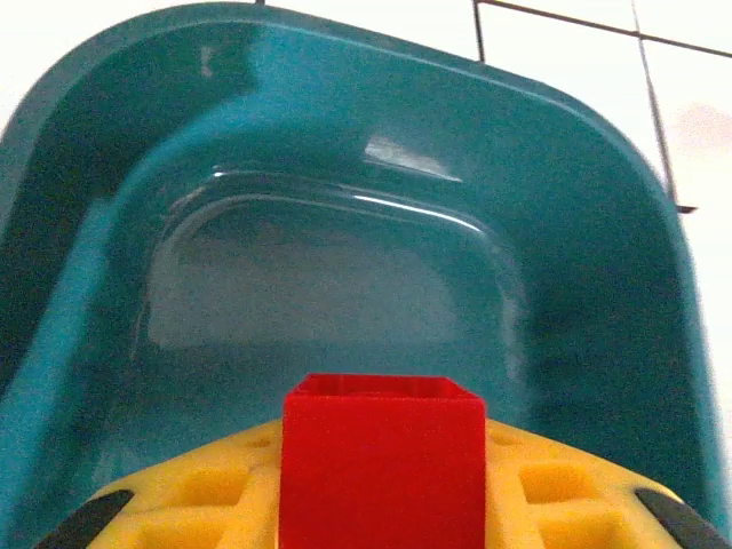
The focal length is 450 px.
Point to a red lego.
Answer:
(383, 458)

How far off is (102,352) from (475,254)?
0.128 m

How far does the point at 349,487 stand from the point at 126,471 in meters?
0.097

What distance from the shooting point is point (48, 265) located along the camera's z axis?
0.094 meters

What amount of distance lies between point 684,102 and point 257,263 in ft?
0.790

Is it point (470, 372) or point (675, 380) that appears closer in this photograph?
point (675, 380)

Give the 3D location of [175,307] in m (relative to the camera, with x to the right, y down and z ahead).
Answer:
(-0.058, 0.009, 0.140)

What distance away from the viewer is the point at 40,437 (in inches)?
3.89

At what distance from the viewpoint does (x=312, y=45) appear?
109 millimetres

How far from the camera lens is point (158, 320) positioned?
5.41 inches

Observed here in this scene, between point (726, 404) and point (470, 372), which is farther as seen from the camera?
point (726, 404)

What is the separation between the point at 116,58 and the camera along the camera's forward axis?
0.302 ft

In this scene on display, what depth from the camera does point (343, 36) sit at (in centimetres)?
10.8

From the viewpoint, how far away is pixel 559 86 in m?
0.214

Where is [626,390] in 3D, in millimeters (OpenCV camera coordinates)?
(76, 33, 130)

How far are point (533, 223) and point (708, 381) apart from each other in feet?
0.226

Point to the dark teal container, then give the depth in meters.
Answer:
(343, 263), 0.159 meters

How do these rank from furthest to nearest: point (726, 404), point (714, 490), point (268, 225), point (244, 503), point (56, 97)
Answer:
point (726, 404) > point (268, 225) > point (714, 490) > point (56, 97) > point (244, 503)

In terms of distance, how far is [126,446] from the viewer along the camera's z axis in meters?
0.128
